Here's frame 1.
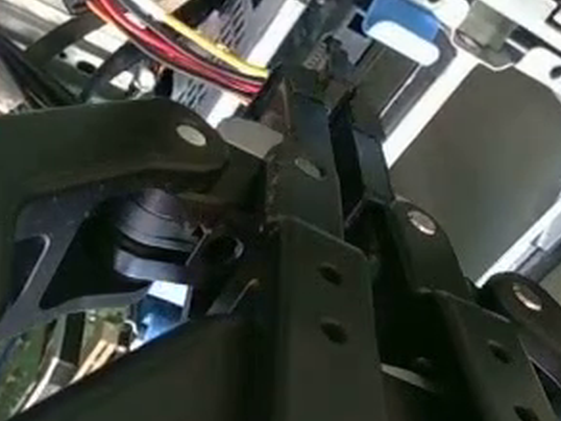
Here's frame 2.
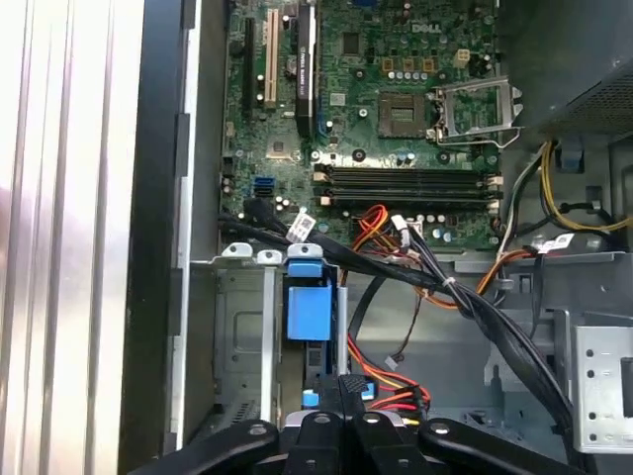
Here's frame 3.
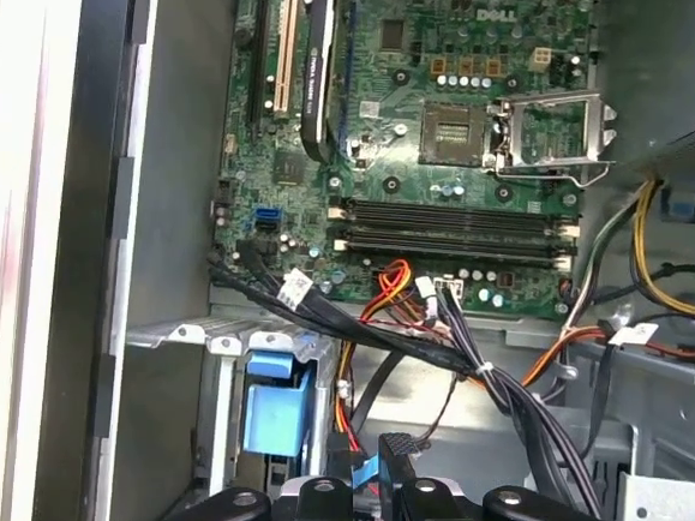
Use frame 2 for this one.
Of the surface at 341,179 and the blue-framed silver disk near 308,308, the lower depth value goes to the blue-framed silver disk near 308,308.
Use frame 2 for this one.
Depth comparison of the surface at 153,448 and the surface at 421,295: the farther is the surface at 421,295.
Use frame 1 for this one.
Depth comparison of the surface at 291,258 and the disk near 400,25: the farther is the disk near 400,25.
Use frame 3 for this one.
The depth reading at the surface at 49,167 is 36.3 cm.
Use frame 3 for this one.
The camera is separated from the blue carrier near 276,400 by 18.4 cm.
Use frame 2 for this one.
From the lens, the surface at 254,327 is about 34.8 cm away.
